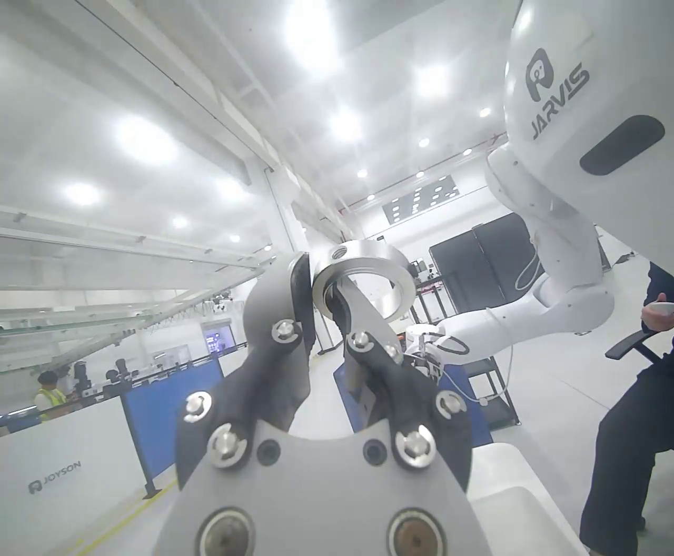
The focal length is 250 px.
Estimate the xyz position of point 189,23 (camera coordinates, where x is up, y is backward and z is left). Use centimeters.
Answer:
(265.3, -239.6, 142.3)

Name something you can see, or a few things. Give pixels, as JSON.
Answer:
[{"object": "ring", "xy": [368, 251]}]

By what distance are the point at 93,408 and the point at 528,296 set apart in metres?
3.485

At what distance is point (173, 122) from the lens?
300.6 cm

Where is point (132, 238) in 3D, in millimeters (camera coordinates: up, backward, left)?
(651, -3974, 3150)

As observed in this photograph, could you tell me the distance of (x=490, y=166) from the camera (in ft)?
1.279

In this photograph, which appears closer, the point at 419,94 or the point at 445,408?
the point at 445,408

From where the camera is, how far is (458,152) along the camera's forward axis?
5666 mm

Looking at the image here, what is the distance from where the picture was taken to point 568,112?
0.527 feet

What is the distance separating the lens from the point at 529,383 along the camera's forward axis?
1.909 m

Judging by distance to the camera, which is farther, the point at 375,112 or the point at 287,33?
the point at 375,112

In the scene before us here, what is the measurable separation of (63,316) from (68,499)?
3.375m

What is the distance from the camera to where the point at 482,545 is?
0.044 m

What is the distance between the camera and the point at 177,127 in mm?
3057

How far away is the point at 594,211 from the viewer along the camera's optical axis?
8.72 inches

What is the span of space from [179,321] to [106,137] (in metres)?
3.412

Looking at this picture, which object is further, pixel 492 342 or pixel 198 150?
pixel 198 150

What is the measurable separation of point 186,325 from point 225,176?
10.260 ft
